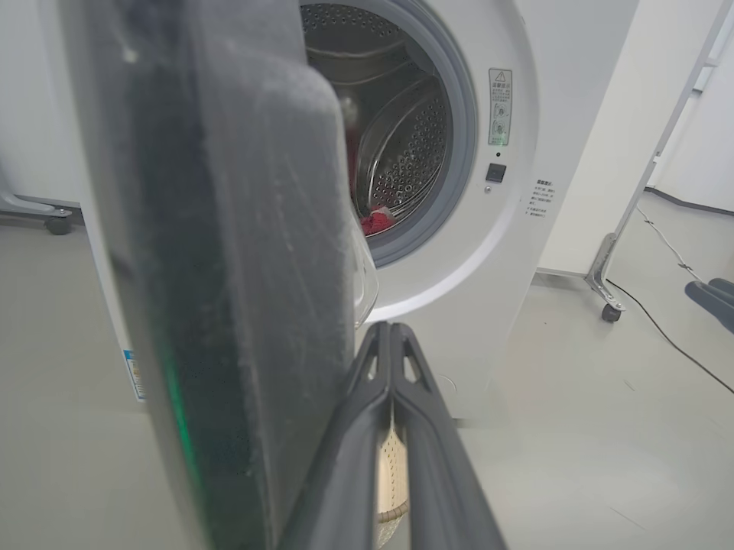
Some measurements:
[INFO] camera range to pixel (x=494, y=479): 25.4 in.
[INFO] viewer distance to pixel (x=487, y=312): 21.3 in.
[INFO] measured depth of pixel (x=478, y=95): 16.1 in.
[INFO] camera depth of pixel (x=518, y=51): 15.0 in.
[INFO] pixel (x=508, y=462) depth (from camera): 26.8 in.
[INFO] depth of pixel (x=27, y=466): 17.0 in.
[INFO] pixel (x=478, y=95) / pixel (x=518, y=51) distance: 2.2 in.
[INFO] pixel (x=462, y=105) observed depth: 16.2 in.
